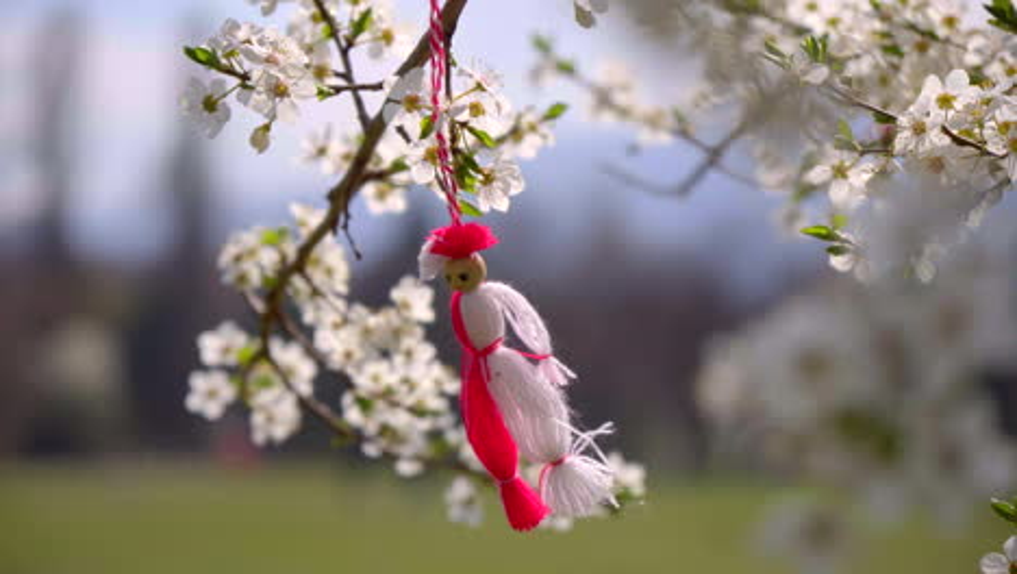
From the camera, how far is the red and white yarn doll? About 18.5 in.
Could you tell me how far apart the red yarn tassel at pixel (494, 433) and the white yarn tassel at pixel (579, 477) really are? 1.2 in or so.
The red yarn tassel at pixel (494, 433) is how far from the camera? It's 18.5 in away.
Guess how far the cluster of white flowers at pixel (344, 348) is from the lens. That's 22.4 in.
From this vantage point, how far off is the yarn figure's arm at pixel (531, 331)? 18.9 in from the camera.
